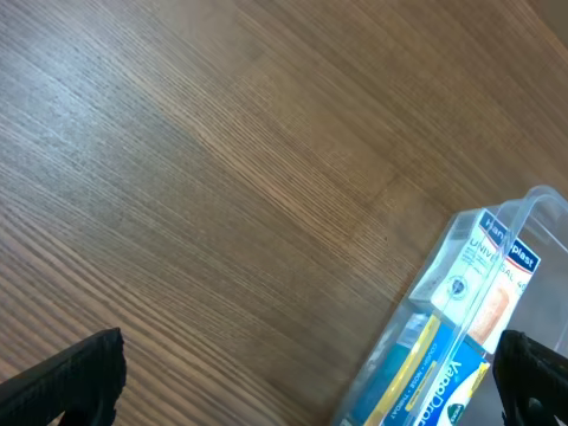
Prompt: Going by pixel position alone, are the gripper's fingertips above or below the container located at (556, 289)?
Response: Below

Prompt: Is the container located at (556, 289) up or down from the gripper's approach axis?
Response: Down

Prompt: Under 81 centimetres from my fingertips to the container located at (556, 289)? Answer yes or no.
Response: Yes

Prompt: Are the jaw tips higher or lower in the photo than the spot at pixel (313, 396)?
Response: Higher

